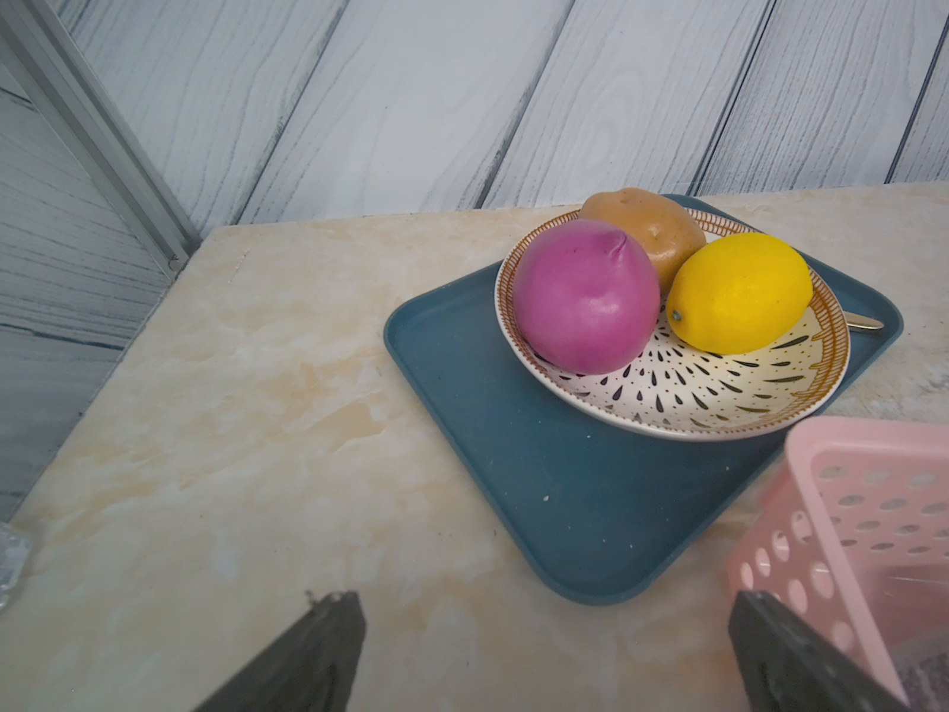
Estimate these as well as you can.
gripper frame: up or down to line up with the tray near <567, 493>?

down

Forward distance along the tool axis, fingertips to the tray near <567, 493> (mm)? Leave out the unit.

86

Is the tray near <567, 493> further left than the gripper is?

no

